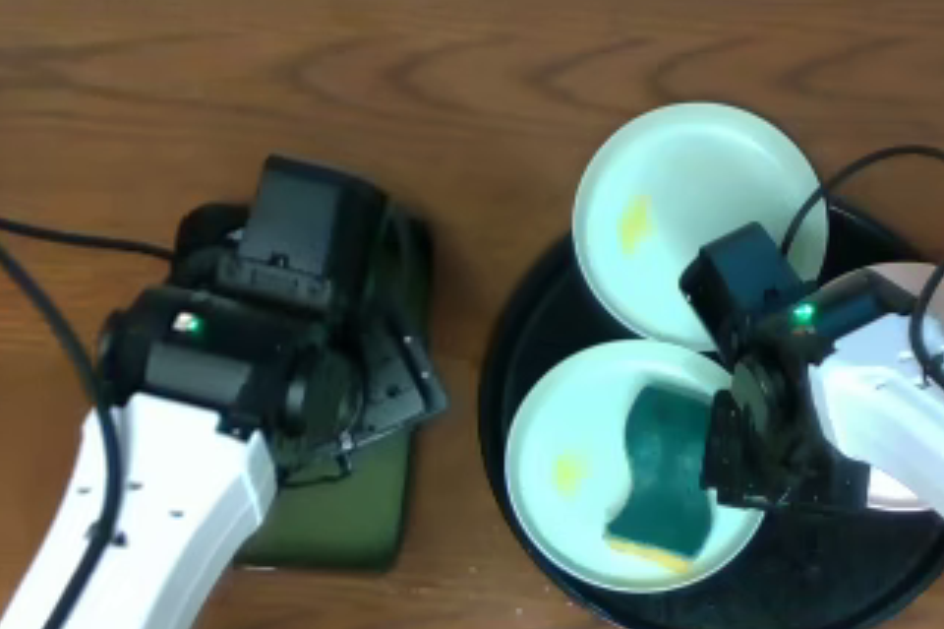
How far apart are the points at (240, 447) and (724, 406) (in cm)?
40.8
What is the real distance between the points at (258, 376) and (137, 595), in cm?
9.5
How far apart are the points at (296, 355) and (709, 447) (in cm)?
36.4
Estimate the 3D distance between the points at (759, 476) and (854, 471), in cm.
5.9
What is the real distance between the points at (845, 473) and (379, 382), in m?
0.299
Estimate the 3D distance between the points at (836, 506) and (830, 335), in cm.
19.9
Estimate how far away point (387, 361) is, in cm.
69.3
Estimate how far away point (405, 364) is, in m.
0.693
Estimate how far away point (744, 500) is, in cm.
83.0
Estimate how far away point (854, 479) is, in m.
0.818
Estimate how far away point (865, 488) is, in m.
0.816
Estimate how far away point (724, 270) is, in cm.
73.0
